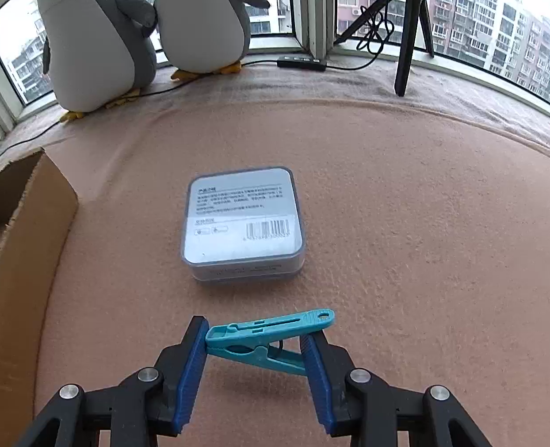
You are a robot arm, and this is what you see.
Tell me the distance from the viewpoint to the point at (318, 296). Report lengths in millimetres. about 151mm
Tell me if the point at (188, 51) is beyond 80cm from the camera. no
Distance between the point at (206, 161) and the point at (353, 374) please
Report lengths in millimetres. about 200mm
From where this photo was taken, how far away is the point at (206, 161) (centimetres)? about 22.4cm
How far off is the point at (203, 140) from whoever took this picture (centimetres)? about 24.3cm
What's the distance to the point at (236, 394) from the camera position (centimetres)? about 11.9cm
